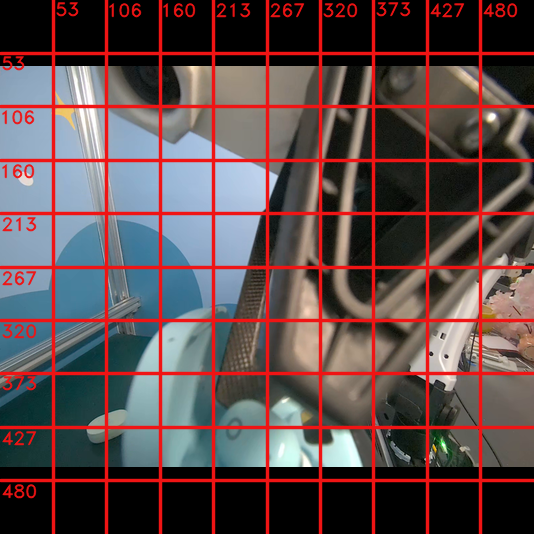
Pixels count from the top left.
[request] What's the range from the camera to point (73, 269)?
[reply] about 0.589 m
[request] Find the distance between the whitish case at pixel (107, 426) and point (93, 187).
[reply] about 0.534 m
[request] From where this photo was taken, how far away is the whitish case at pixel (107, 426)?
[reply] about 0.379 m
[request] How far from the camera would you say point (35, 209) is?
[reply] about 0.513 m
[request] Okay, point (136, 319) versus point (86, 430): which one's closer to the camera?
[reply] point (86, 430)
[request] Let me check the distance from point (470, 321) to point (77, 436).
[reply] about 0.649 m
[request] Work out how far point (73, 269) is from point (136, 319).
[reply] about 0.222 m
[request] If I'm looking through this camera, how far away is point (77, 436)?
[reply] about 0.387 m
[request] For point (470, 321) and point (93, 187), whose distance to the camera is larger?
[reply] point (93, 187)
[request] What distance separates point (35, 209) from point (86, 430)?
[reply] about 0.432 m
